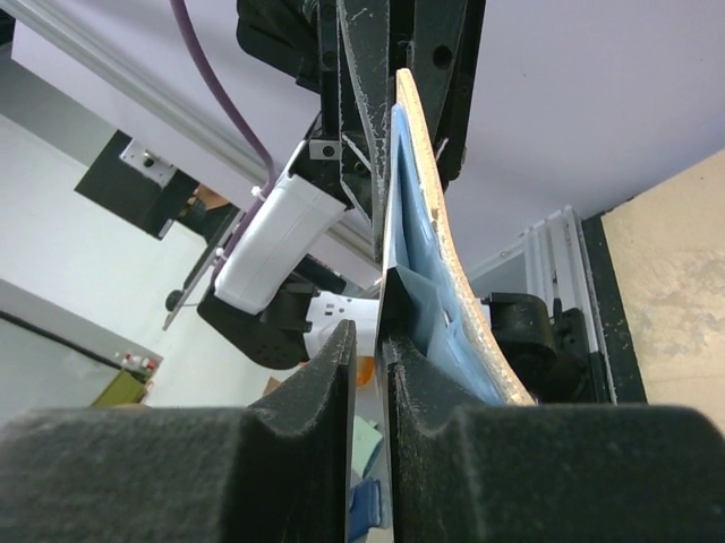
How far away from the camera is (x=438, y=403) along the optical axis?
3.05 inches

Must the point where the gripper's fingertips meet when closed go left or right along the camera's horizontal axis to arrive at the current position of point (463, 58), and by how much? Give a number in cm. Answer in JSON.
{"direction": "right", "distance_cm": 4.3}

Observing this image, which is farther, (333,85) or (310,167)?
(310,167)

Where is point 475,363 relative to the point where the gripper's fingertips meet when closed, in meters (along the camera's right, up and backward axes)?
(0.022, -0.001, 0.062)

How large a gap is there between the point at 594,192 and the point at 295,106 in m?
0.457

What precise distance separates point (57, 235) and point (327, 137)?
283.1cm

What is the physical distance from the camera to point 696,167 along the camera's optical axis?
0.553 metres

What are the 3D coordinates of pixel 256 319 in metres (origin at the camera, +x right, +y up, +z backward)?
(-0.114, -0.042, -0.449)

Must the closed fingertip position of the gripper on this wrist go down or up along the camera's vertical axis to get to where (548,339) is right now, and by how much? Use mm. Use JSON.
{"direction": "down", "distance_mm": 47}

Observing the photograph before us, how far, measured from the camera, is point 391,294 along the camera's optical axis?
0.116 m

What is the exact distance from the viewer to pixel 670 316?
18.80 inches

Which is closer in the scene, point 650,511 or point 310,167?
point 650,511

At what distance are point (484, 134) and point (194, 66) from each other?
1.365 ft

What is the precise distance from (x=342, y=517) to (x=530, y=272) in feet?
2.170

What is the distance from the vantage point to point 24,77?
2598mm

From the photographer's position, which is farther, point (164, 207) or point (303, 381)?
point (164, 207)

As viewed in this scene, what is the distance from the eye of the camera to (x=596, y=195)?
0.656 meters

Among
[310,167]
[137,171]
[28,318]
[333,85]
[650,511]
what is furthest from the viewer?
[28,318]

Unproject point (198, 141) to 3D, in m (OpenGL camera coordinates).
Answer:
(-0.262, 0.208, -0.677)

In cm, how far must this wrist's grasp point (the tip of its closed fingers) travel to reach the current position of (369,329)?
31.6

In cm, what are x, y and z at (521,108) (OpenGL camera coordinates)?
(19.8, 22.2, -57.8)

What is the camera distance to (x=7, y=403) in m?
2.140

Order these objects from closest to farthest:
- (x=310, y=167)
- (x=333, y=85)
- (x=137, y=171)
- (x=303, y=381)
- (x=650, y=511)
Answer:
(x=650, y=511) → (x=303, y=381) → (x=333, y=85) → (x=310, y=167) → (x=137, y=171)

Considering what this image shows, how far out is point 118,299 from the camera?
2.527 meters

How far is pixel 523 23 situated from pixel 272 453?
0.583 m

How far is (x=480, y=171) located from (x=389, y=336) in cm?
59.3

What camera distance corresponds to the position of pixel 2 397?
213.7 centimetres
